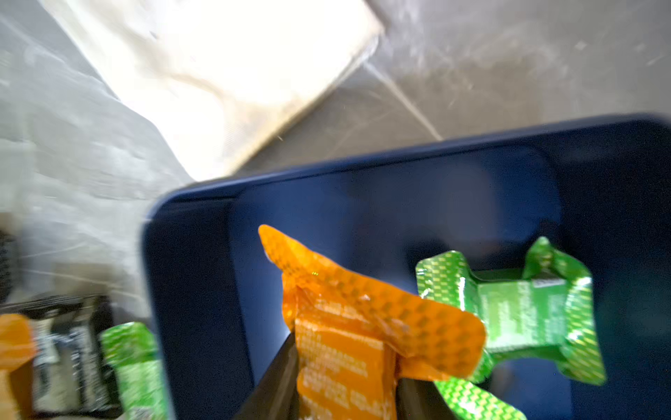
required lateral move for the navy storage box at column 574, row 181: Right
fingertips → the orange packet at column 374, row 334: 3.9 cm
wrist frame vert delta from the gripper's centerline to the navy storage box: Up by 4.8 cm
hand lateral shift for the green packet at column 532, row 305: Right by 9.3 cm
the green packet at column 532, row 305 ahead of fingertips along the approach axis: 2.2 cm
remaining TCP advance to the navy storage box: 4.8 cm
